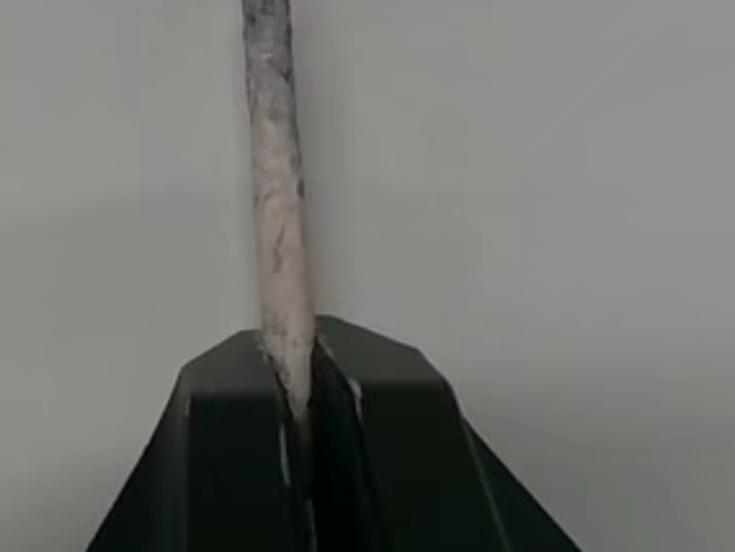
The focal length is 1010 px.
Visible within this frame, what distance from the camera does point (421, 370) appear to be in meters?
0.080

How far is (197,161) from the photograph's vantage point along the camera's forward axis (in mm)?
100

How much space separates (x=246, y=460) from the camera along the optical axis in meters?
0.069

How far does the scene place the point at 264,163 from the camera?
3.80 inches

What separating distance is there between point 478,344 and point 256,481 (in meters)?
0.040

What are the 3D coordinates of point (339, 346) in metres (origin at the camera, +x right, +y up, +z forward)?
(-0.002, -0.006, 0.083)

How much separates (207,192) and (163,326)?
1.4 centimetres

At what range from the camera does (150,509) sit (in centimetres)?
7.1

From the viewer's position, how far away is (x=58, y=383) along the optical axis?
93mm

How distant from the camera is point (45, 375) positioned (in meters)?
0.093

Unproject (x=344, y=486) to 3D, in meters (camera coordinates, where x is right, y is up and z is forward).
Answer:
(-0.002, -0.015, 0.072)

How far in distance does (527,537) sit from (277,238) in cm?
3.6

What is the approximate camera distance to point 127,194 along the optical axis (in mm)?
98

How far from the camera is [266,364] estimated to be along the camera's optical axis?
0.266ft

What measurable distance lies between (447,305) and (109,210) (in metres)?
0.035

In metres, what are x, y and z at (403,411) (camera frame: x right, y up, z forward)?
(0.002, -0.010, 0.074)
